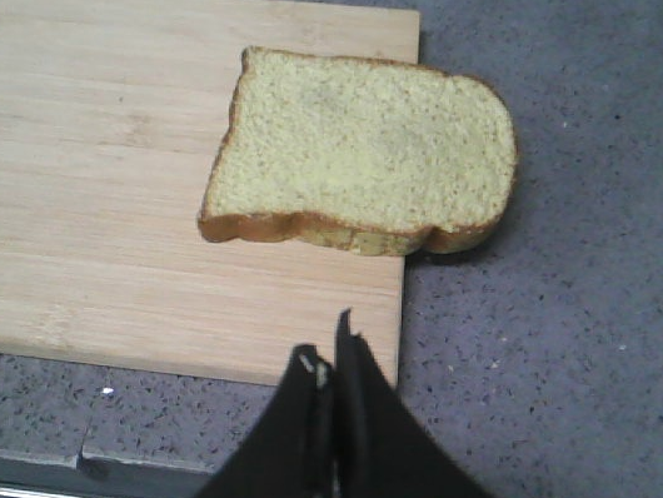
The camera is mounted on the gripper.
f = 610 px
**Question:** Is the bread to your left, gripper-wise?
[a] No
[b] Yes
**Answer:** [a] No

**Question:** How far does the arm still need to advance before the fingertips are even with the bread?
[a] 18.7 centimetres
[b] 89.3 centimetres
[c] 40.9 centimetres
**Answer:** [a] 18.7 centimetres

